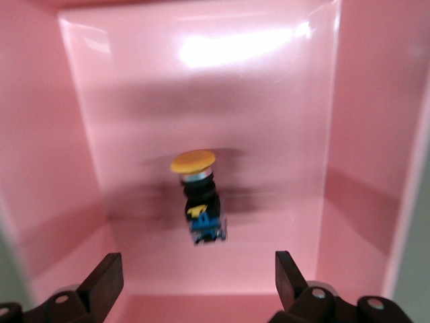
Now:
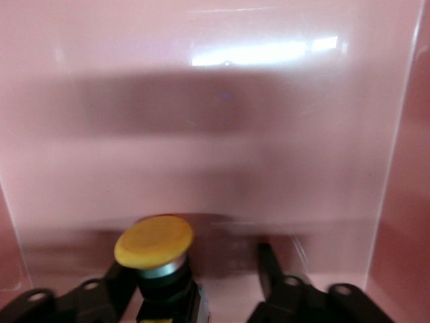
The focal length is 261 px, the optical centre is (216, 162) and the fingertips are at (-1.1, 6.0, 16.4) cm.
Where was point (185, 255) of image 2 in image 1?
[213, 171]
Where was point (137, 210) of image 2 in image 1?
[179, 149]
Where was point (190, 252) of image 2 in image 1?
[213, 175]
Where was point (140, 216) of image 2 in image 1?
[181, 153]
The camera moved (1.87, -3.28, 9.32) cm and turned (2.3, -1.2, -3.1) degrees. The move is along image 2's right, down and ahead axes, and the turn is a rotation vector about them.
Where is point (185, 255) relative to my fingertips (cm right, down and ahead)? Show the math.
Match in image 1: (213, 171)
Lens distortion: small
Corrected for the turn = (213, 171) rotated by (-2.3, 1.2, 3.1) degrees = (218, 181)
Disparity in y = 181 - 255 = -74 px
Pixels from centre = 181 - 162 = 19 px
Depth = (focal length * move down - pixels from centre * move ahead) / disparity = (261 * (-3.28) - 19 * 9.32) / (-74) = (-856.08 - 177.08) / (-74) = -1033.16 / (-74) = 14.0 cm
Right of the camera = (x - centre x) * depth / focal length = (185 - 216) * 14.0 / 261 = -1.7 cm
Down from the camera = (y - centre y) * depth / focal length = (255 - 162) * 14.0 / 261 = 5.0 cm
From the fingertips = (right, down, depth) - fingertips = (-1.7, 5.0, 14.0) - (-1.1, 6.0, 16.4) = (-0.6, -1.0, -2.4) cm
Between the fingers? maybe
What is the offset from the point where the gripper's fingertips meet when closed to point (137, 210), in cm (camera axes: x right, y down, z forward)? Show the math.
Match in image 1: (179, 149)
Lens distortion: small
Corrected for the turn = (179, 149) rotated by (-2.3, 1.2, 3.1) degrees = (185, 158)
Disparity in y = 158 - 210 = -52 px
Pixels from centre = 158 - 162 = -4 px
Depth = (focal length * move down - pixels from centre * move ahead) / disparity = (261 * (-3.28) - (-4) * 9.32) / (-52) = (-856.08 - (-37.28)) / (-52) = -818.8 / (-52) = 15.7 cm
Right of the camera = (x - centre x) * depth / focal length = (137 - 216) * 15.7 / 261 = -4.8 cm
Down from the camera = (y - centre y) * depth / focal length = (210 - 162) * 15.7 / 261 = 2.9 cm
From the fingertips = (right, down, depth) - fingertips = (-4.8, 2.9, 15.7) - (-1.1, 6.0, 16.4) = (-3.7, -3.1, -0.7) cm
Between the fingers? no
